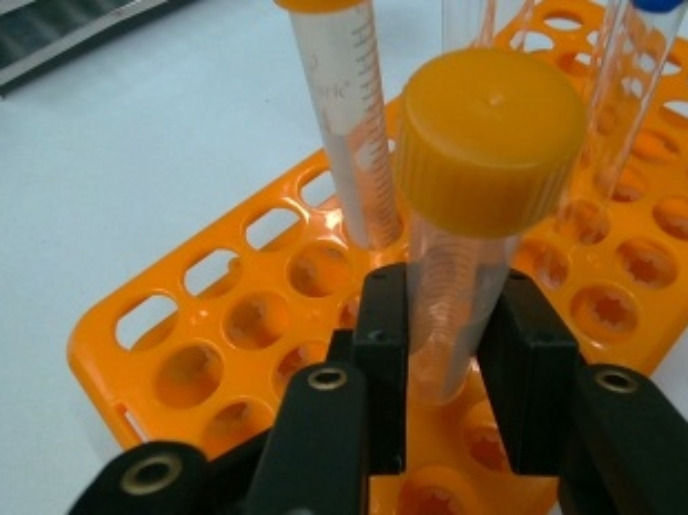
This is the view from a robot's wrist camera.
Q1. How much is the distance from the orange rack at (189, 347) to the orange cap at (491, 129)? Round it.
A1. 4 inches

Q2. Is the orange rack at (189, 347) nearer to the camera than the orange cap at (491, 129), or the other way round?
A2. the orange cap

Q3. What distance is the tube at (334, 25) from the camera at? Round it.
A3. 3 inches

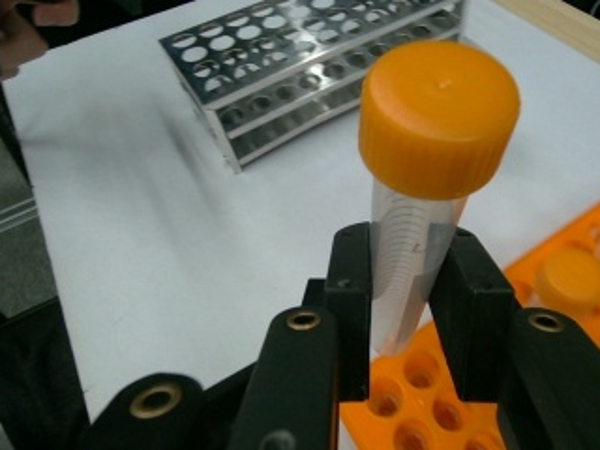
Q4. How much is the distance from the metal rack at (272, 62) to the orange cap at (441, 98)? Round it.
A4. 11 inches

Q5. Is the orange cap at (441, 98) nearer to the camera than the metal rack at (272, 62), or the other way round?
A5. the orange cap

